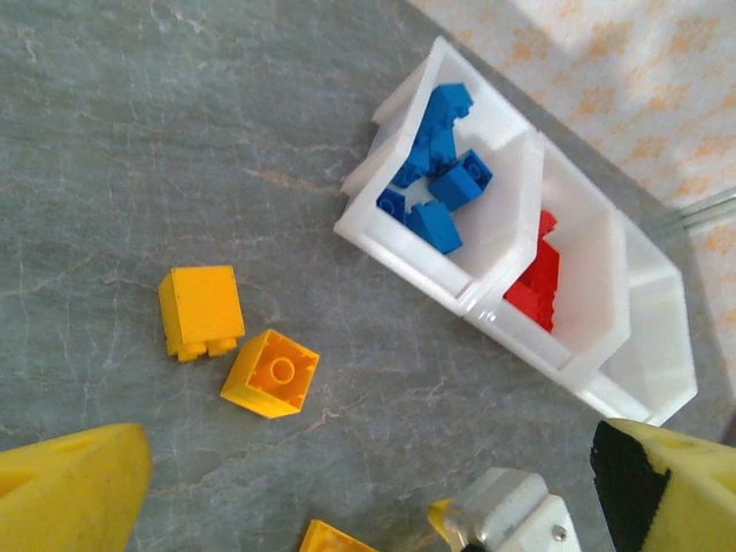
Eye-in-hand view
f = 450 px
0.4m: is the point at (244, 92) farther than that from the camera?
no
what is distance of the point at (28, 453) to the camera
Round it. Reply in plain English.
It's 0.08m away.
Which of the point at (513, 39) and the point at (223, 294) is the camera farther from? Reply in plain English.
I'd go with the point at (513, 39).
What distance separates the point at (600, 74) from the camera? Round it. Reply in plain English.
It's roughly 0.60m from the lens.
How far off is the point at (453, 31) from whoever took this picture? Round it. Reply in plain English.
0.56m or so.
